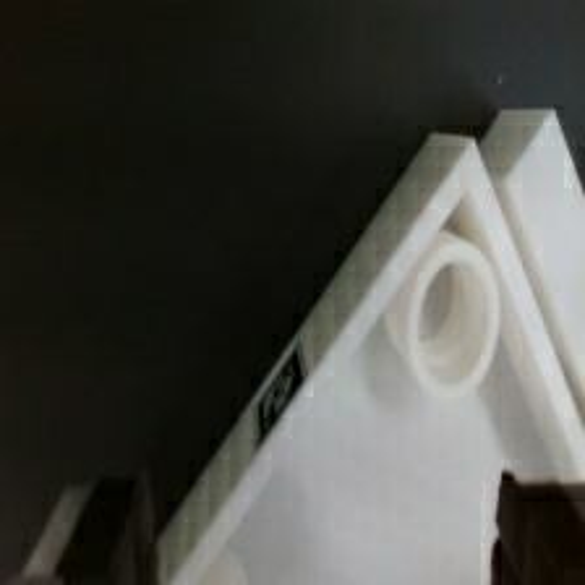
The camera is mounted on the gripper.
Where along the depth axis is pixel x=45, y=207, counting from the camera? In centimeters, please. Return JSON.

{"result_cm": 15.3}

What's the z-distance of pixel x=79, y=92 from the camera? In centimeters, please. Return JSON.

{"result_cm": 14.9}

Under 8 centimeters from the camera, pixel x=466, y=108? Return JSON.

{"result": false}

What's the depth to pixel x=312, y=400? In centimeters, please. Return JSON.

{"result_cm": 14.4}

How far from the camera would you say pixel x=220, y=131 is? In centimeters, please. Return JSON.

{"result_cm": 15.7}

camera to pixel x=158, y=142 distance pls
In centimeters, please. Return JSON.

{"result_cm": 15.4}

